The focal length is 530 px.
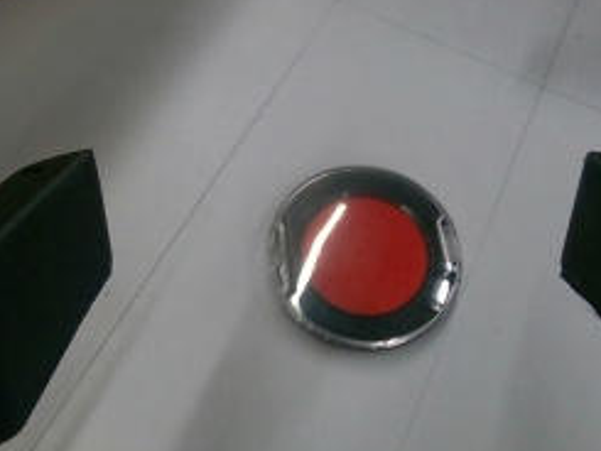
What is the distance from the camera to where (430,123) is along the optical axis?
0.676 ft

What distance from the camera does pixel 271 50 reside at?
0.713 feet

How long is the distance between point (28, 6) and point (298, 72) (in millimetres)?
116

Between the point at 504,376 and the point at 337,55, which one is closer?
the point at 504,376

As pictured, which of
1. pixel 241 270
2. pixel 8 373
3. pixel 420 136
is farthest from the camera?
pixel 420 136

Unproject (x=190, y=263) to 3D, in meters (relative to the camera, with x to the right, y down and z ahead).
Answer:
(-0.036, 0.013, 0.176)

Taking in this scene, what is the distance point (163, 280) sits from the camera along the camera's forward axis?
0.567 ft

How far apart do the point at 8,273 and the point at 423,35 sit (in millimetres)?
202

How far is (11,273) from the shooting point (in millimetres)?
68

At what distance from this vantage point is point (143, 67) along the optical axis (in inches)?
8.23

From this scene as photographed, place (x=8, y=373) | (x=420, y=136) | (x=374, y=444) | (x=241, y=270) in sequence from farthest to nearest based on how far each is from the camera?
(x=420, y=136) → (x=241, y=270) → (x=374, y=444) → (x=8, y=373)

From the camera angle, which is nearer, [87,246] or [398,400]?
[87,246]

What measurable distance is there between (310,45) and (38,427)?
0.552ft

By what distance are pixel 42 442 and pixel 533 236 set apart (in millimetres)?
170

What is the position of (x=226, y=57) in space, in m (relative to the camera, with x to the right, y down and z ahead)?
(-0.030, -0.068, 0.214)

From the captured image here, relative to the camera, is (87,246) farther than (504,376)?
No

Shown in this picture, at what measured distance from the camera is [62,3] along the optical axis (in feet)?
0.72

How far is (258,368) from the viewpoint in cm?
16.3

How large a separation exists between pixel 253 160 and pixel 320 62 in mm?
54

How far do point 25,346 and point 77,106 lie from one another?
0.490 feet

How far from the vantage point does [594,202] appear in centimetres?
8.5

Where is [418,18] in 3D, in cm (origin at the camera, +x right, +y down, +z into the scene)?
(5.1, -9.0, 23.0)

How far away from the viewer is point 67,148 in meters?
0.19
